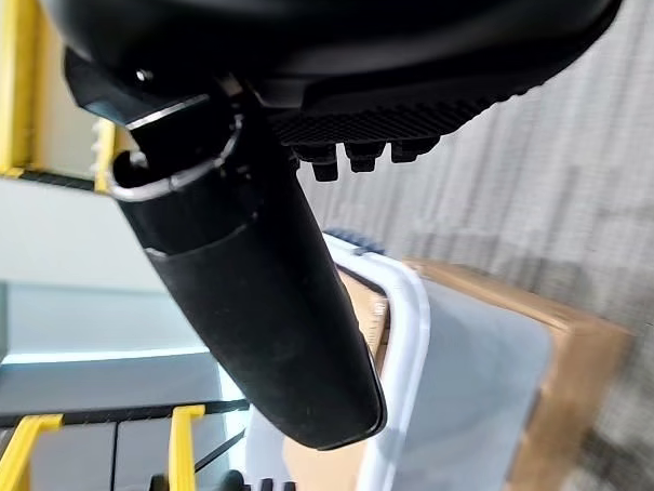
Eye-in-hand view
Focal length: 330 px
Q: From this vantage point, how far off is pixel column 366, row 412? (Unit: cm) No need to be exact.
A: 9 cm
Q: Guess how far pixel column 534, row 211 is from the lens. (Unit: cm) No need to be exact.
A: 64 cm
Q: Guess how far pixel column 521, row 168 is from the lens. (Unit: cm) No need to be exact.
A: 68 cm
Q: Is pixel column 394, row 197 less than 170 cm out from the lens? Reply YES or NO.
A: YES
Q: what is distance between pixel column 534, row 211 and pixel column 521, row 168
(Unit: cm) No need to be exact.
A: 10 cm
